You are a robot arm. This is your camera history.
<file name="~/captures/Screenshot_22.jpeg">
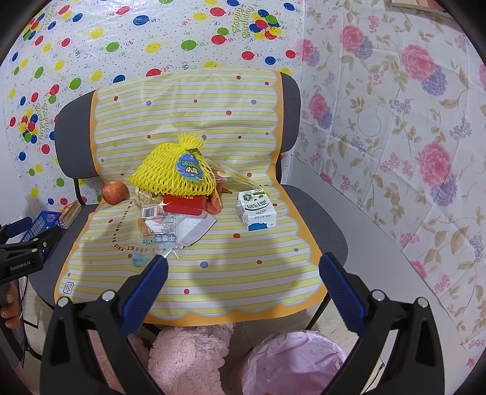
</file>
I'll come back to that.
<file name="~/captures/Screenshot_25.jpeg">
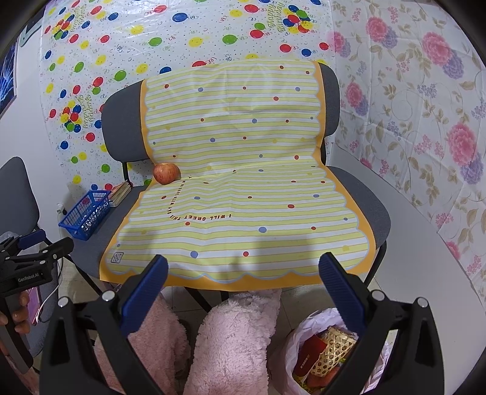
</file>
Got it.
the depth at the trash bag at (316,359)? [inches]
Close to 12.6 inches.
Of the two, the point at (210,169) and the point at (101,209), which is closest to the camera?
The point at (101,209).
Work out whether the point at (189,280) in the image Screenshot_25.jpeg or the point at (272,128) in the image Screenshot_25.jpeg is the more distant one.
The farther one is the point at (272,128) in the image Screenshot_25.jpeg.
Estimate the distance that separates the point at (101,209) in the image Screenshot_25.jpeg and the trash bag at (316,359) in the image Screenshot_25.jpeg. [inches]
27.5 inches or so.
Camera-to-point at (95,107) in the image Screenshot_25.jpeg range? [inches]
Around 19.6 inches.
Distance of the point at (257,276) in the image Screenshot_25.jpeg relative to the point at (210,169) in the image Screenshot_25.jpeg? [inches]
I get 15.5 inches.
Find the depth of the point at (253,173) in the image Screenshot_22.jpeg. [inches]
23.2 inches, roughly.
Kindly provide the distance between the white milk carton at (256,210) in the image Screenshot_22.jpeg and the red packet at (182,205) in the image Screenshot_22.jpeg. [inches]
Around 6.2 inches, point to point.
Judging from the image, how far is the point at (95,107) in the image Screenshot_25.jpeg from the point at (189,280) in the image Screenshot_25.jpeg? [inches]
29.3 inches
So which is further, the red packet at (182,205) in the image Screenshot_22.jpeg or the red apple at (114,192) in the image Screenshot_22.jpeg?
The red apple is further away.
